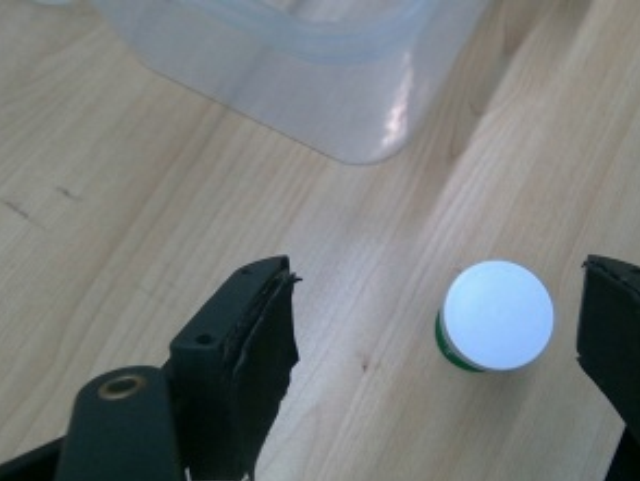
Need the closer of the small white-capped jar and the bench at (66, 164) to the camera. small white-capped jar
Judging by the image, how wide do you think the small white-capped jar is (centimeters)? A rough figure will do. 4
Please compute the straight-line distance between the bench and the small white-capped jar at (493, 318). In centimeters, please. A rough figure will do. 24
